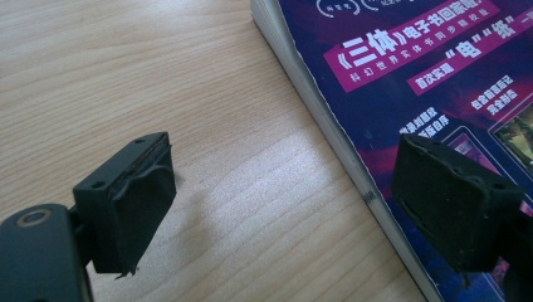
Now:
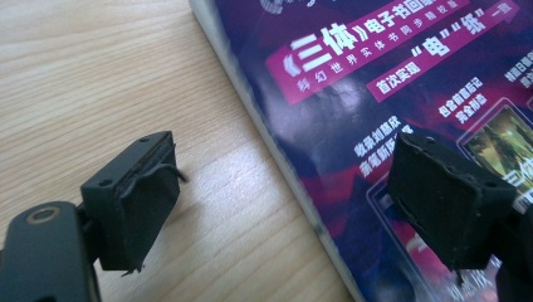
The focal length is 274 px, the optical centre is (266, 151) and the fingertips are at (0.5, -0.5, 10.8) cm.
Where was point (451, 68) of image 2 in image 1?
[483, 68]
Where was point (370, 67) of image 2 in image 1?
[409, 66]
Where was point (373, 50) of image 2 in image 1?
[412, 53]
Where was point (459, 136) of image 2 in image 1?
[490, 125]
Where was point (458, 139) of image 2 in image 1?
[489, 128]
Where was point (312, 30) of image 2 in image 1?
[359, 34]
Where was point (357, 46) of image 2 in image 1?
[397, 48]
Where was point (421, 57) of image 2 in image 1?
[455, 58]
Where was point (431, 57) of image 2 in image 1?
[464, 58]
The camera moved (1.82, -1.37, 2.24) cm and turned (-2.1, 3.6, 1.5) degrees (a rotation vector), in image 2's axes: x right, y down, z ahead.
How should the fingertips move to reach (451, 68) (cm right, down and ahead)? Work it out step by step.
In image 1: (483, 68)
Lens distortion: small
With the camera's turn undone = (483, 68) rotated by (2.1, -3.6, -1.5) degrees = (456, 56)
Shift in y = 56 − 68 = -12 px
Pixels from centre = 56 − 151 = -95 px
Depth = (focal length × move down − pixels from centre × move ahead) ÷ shift = (274 × (-1.37) − (-95) × 2.24) ÷ (-12) = (-375.38 − (-212.8)) ÷ (-12) = -162.58 ÷ (-12) = 13.5 cm
Right of the camera = (x − centre x) × depth ÷ focal length = (451 − 266) × 13.5 ÷ 274 = 9.1 cm
Down from the camera = (y − centre y) × depth ÷ focal length = (68 − 151) × 13.5 ÷ 274 = -4.1 cm
From the fingertips = (right, down, depth) − fingertips = (9.1, -4.1, 13.5) − (0.5, -0.5, 10.8) = (8.6, -3.6, 2.7) cm
Between the fingers? no
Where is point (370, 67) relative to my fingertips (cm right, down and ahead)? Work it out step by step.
In image 1: (409, 66)
Lens distortion: small
With the camera's turn undone = (409, 66) rotated by (2.1, -3.6, -1.5) degrees = (387, 54)
Shift in x = 387 − 370 = 17 px
Pixels from centre = 387 − 266 = 121 px
Depth = (focal length × move right − pixels from centre × move ahead) ÷ shift = (274 × 1.82 − 121 × 2.24) ÷ 17 = (498.68 − 271.04) ÷ 17 = 227.64 ÷ 17 = 13.4 cm
Right of the camera = (x − centre x) × depth ÷ focal length = (370 − 266) × 13.4 ÷ 274 = 5.1 cm
Down from the camera = (y − centre y) × depth ÷ focal length = (67 − 151) × 13.4 ÷ 274 = -4.1 cm
From the fingertips = (right, down, depth) − fingertips = (5.1, -4.1, 13.4) − (0.5, -0.5, 10.8) = (4.6, -3.6, 2.6) cm
Between the fingers? no
